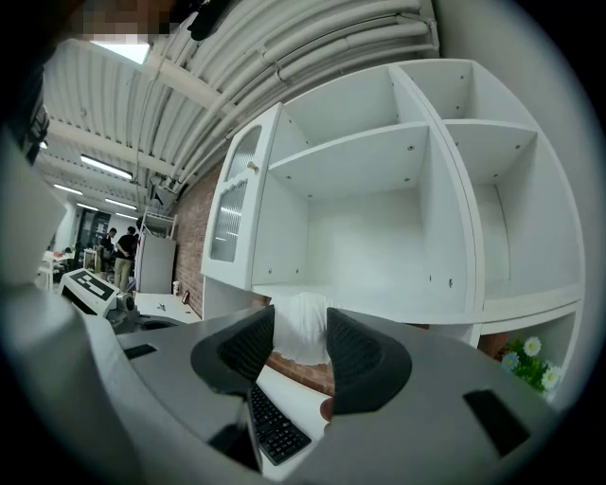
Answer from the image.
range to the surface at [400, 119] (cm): 35.5
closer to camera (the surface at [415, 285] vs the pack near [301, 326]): pack near [301, 326]
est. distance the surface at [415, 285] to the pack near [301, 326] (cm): 38.1
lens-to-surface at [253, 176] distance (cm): 36.5
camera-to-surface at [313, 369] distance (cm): 48.1
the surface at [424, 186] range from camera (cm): 28.0
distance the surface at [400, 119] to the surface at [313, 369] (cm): 102.0
